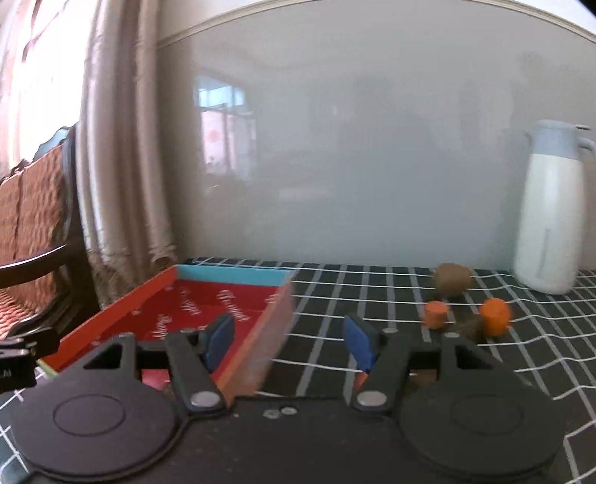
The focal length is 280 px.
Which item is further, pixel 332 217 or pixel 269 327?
pixel 332 217

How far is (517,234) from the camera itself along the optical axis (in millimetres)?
410

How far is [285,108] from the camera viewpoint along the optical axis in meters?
0.488

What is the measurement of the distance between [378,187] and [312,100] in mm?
198

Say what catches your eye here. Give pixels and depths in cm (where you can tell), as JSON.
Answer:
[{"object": "brown kiwi", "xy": [452, 279], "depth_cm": 33.6}, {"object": "pale blue lid", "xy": [554, 140]}]

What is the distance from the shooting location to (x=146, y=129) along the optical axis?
1.658 ft

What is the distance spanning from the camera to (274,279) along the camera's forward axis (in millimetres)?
331

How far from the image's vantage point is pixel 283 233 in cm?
54.9

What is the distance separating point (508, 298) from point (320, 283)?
11.38 inches

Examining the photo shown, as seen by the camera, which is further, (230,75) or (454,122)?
(230,75)

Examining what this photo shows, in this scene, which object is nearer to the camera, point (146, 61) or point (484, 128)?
point (484, 128)

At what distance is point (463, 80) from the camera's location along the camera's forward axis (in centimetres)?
37.8

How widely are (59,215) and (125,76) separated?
39.2 cm

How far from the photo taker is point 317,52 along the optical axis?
17.39 inches

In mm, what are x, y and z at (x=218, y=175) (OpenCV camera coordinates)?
(-162, -139, 560)

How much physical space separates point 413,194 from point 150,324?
0.450 meters

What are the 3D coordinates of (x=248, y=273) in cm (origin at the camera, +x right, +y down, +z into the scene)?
(-6.0, 3.8, 33.9)

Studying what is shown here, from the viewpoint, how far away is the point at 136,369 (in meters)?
0.063
